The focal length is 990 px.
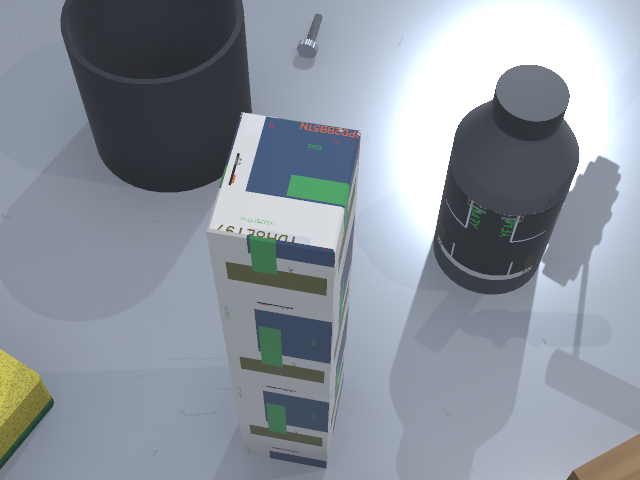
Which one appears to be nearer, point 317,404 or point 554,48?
point 317,404

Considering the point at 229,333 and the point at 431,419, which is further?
the point at 431,419

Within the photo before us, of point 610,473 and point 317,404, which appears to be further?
point 610,473

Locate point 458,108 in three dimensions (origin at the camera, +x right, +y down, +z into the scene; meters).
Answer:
(0.078, -0.074, 0.552)

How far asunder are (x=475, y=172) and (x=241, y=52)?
133 mm

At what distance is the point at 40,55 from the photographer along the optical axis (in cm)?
57.0

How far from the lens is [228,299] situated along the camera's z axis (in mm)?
318

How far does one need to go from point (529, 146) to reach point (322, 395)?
13.4 centimetres

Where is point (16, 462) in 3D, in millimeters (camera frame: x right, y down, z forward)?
(-137, 100, 444)

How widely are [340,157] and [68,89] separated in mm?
305

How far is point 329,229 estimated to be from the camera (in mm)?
284

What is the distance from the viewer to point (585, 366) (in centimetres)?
47.1

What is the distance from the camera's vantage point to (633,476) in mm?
421

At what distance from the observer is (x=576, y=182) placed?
0.527 m

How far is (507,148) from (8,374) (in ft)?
0.776

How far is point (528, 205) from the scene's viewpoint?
0.422 m

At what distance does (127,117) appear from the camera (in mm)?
470
